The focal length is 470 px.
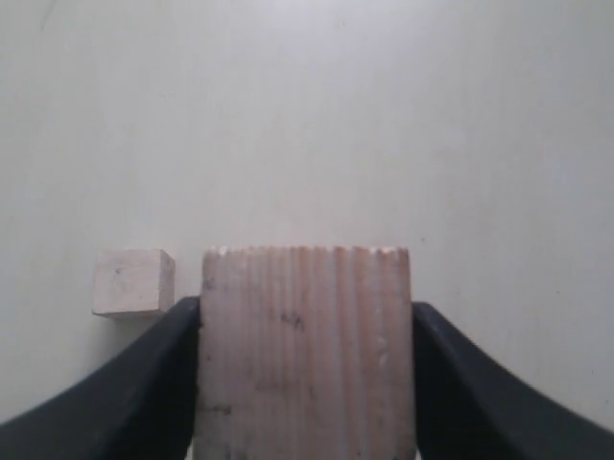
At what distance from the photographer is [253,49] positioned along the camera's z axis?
396 mm

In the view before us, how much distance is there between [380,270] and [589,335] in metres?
0.29

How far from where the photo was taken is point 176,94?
1.251 ft

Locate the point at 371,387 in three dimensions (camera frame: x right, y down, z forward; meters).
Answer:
(0.011, 0.029, 0.078)

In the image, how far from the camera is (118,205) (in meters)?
0.35

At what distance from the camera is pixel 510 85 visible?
388mm

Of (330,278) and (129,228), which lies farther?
(129,228)

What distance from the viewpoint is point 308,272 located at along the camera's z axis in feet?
0.34

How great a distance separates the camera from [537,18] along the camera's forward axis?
1.345ft

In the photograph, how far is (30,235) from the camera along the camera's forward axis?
0.34 metres

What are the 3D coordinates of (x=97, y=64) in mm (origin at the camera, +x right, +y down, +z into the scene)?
(-169, -118, 389)

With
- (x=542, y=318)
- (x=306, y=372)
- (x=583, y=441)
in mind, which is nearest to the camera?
(x=583, y=441)

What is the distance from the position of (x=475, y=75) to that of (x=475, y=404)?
14.30 inches

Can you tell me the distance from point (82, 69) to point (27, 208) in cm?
12.2

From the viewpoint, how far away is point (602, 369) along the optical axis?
318mm

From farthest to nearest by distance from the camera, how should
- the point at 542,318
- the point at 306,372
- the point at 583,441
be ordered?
the point at 542,318, the point at 306,372, the point at 583,441

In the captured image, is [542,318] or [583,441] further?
[542,318]

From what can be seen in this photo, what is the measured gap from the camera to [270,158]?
14.36 inches

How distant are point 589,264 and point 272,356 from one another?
33.0 cm

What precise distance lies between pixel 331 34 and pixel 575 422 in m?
0.38

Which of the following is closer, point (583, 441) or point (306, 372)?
point (583, 441)

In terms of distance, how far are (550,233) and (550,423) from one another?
1.032 ft

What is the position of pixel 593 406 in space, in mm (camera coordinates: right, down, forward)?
(188, 129, 311)
